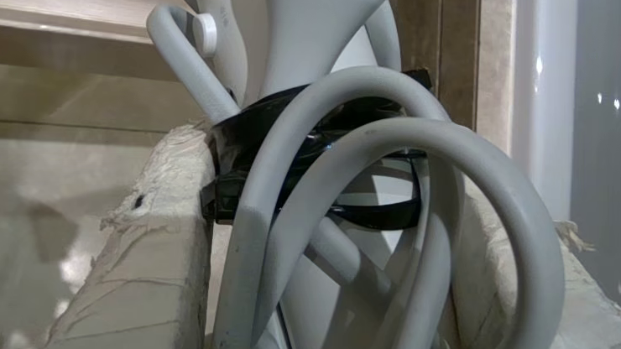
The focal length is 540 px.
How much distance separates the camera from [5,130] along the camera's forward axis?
0.821m

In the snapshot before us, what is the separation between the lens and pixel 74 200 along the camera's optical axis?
0.872 m

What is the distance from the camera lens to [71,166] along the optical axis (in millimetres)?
868

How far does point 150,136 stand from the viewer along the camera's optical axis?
0.930m

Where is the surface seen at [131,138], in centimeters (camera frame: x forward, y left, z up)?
(91.2, 30.8, 6.3)

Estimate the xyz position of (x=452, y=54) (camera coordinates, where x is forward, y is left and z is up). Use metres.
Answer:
(0.557, -0.144, 0.122)

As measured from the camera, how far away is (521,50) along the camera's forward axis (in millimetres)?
536

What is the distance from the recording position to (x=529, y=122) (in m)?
0.529

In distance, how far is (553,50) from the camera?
539 millimetres

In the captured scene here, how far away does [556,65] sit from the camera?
541mm

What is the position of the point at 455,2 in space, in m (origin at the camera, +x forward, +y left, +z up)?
(0.559, -0.148, 0.176)

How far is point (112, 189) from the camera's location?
900mm
